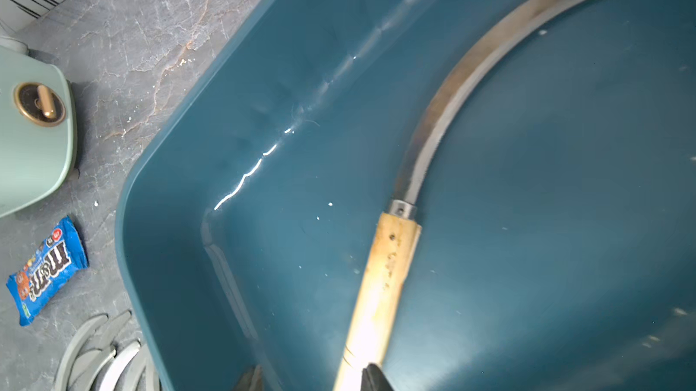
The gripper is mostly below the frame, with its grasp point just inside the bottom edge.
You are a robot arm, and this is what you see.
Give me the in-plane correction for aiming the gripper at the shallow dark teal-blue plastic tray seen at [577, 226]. 13.2 cm right, 1.9 cm up
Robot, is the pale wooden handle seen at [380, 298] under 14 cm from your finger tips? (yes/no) yes
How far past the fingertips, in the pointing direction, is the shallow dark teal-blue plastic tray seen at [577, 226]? around 6.6 cm
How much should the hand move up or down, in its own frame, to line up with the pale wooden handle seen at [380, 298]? 2.1 cm down
